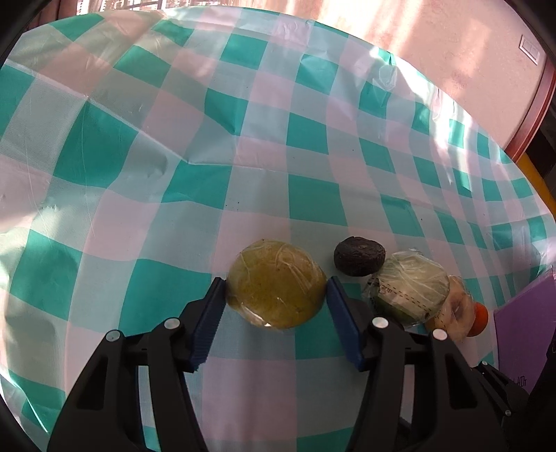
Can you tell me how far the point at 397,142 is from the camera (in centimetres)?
30.2

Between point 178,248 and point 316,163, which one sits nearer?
point 178,248

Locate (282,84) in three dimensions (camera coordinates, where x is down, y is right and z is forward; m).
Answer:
(-0.199, 0.007, 0.248)

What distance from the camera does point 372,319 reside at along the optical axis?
76 millimetres

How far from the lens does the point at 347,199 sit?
214mm

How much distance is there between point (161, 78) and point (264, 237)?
0.615ft

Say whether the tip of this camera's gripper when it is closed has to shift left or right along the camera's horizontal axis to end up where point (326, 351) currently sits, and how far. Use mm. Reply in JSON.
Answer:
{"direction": "right", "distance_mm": 33}

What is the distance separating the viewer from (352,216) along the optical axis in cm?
20.2

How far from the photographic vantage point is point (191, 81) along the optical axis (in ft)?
0.614

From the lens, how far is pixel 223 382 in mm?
99

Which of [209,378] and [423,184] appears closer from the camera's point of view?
[209,378]

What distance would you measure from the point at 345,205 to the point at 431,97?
32.5cm

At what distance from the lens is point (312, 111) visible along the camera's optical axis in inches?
10.48

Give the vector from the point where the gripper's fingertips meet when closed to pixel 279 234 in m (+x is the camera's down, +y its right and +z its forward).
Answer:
(-0.030, 0.002, 0.039)

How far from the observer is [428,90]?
0.263 metres

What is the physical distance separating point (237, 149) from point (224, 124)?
37mm

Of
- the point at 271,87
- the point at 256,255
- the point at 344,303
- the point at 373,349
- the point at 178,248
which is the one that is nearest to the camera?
the point at 373,349

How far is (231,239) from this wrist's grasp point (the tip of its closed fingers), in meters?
0.050

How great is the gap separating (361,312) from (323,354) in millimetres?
59

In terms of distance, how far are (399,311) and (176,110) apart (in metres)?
0.243

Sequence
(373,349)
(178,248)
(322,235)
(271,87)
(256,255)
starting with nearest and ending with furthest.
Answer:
(373,349), (256,255), (178,248), (322,235), (271,87)

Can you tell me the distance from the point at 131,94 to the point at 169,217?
0.112 m

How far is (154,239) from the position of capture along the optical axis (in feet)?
0.449

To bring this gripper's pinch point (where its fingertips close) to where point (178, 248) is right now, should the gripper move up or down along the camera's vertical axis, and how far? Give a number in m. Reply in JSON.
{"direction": "up", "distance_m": 0.021}

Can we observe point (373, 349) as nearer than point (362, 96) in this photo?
Yes

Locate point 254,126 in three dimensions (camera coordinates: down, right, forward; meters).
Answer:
(-0.124, -0.028, 0.239)

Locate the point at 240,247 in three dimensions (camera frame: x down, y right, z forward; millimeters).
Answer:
(14, -26, 154)
